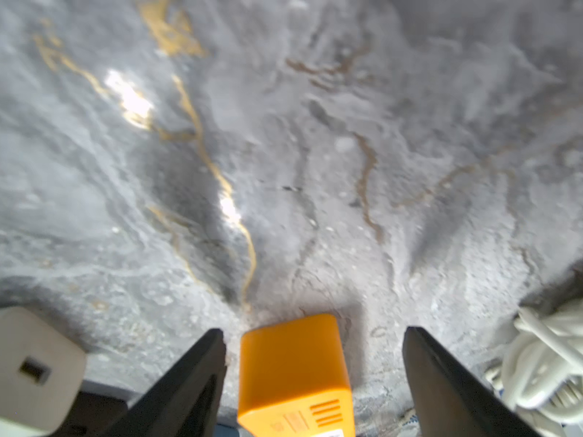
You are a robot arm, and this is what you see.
**I need to line up with the white plug. How far sideways? In cm, please.**
9.7cm to the left

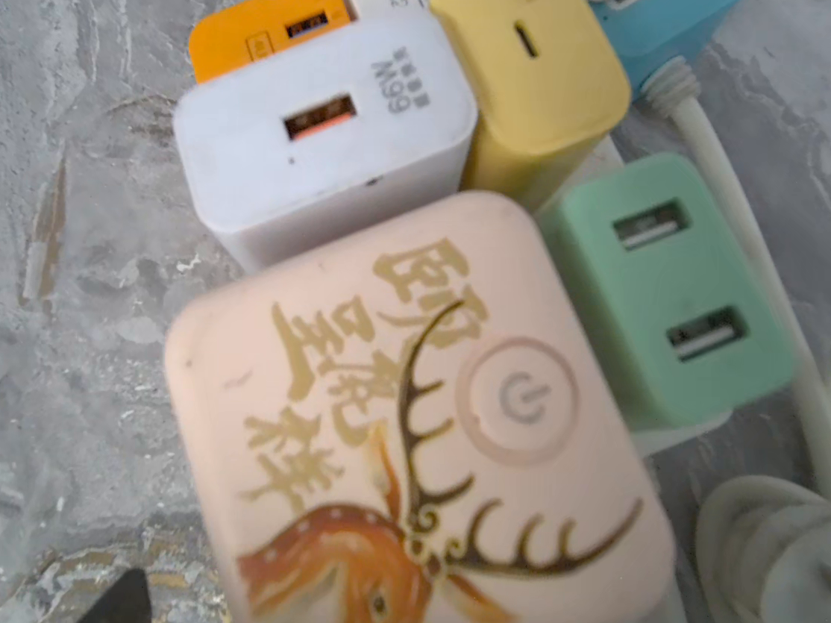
**I need to line up with the white plug at 324,138. How far sideways? In cm, please.**
0.4cm to the left

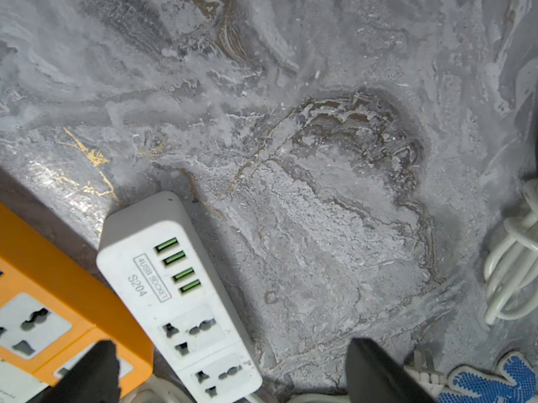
**I need to line up with the white casing at 210,352. How far sideways? In cm, please.**
1.7cm to the left

